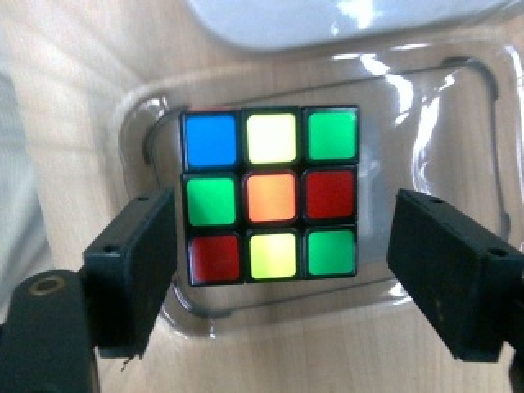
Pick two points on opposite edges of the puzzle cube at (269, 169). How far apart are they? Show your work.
True size ≈ 4.4 cm
Endpoints: (268, 108), (273, 280)
Size in pixels = √((273 − 268)² + (280 − 108)²) = 172 px
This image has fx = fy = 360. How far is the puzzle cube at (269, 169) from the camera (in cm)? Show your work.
Distance = focal length × true size ÷ size in pixels = 360 × 4.4 ÷ 172 = 9.2 cm
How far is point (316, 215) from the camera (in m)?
0.091
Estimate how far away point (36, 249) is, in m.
0.188
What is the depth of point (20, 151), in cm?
17.4
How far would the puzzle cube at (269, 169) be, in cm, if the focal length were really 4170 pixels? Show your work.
Distance = focal length × true size ÷ size in pixels = 4170 × 4.4 ÷ 172 = 106.7 cm
